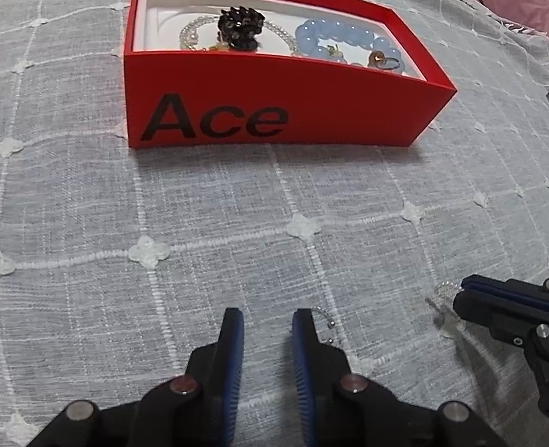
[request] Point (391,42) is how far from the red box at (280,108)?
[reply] The Euclidean distance from the red box at (280,108) to point (391,42) measures 0.114 m.
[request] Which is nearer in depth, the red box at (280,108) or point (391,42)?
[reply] Of the red box at (280,108) and point (391,42), the one in front from the camera's view is the red box at (280,108).
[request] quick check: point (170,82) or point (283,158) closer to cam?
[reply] Of point (283,158) and point (170,82), the one nearer the lens is point (170,82).
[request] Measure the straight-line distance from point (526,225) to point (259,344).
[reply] As the crow flies, point (526,225) to point (259,344) is 0.234 m.
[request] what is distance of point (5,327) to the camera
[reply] The camera sees point (5,327) at a depth of 0.101 m.
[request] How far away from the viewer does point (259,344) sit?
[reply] The distance from the camera to point (259,344) is 0.131 m.
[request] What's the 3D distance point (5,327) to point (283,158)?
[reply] The segment joining point (5,327) and point (283,158) has a length of 0.158 m.
